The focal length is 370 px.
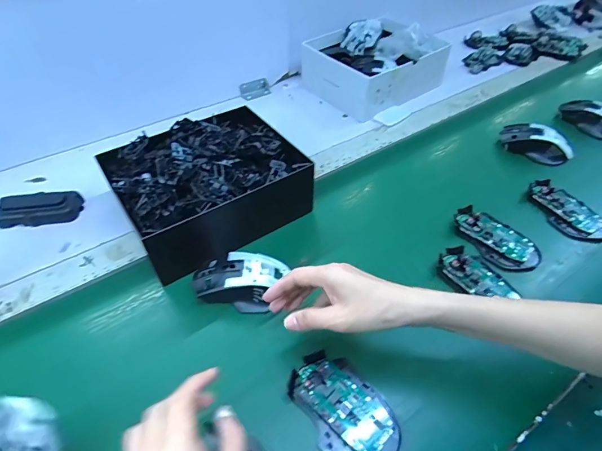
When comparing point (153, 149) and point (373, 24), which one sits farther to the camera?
point (373, 24)

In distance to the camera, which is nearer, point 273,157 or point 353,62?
point 273,157

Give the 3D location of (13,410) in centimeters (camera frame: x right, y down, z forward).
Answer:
(-22.0, 14.2, 28.4)

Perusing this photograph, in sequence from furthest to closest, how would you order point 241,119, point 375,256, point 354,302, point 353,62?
point 375,256 → point 353,62 → point 241,119 → point 354,302

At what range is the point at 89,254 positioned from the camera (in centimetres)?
47.7

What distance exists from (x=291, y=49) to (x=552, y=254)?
0.602 meters

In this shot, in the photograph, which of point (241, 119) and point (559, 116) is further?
point (559, 116)

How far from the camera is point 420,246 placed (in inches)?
30.43

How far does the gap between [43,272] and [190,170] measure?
8.95 inches

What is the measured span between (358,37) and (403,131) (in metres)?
0.269

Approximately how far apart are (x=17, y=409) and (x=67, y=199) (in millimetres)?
322

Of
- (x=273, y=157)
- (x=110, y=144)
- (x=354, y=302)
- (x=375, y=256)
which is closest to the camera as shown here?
(x=354, y=302)

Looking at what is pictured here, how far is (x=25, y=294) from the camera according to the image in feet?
1.435

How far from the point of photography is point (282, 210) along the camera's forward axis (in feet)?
1.701

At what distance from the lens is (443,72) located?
0.799 m

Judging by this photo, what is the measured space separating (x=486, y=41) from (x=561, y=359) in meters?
0.929

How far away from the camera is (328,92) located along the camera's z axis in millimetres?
745

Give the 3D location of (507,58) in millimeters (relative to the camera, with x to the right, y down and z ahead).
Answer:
(495, -399, 890)

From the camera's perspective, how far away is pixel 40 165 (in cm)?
61.0

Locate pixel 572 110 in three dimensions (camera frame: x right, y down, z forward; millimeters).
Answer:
(514, -218, 702)

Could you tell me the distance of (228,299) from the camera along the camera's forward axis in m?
0.430

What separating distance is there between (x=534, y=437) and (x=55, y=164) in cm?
73.3

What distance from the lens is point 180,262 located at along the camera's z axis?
457 millimetres
